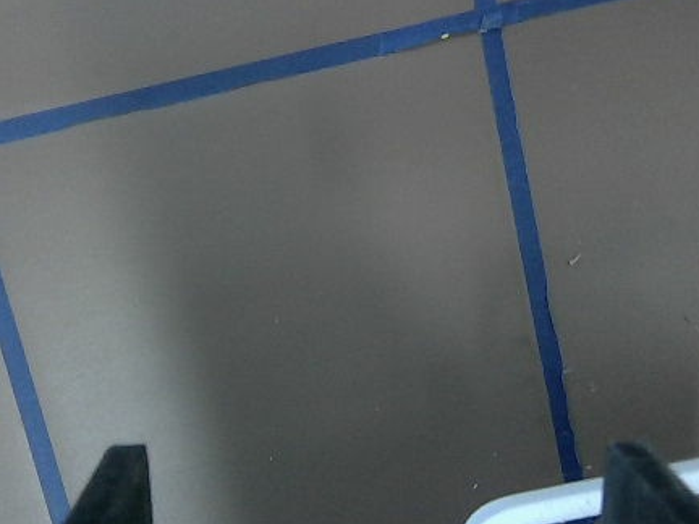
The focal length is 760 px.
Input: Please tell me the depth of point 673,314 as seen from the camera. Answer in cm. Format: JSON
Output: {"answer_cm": 36.3}
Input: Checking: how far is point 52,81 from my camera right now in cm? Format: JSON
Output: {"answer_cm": 32.6}
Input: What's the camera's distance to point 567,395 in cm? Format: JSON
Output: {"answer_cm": 36.3}
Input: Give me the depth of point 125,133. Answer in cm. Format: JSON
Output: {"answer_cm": 33.1}
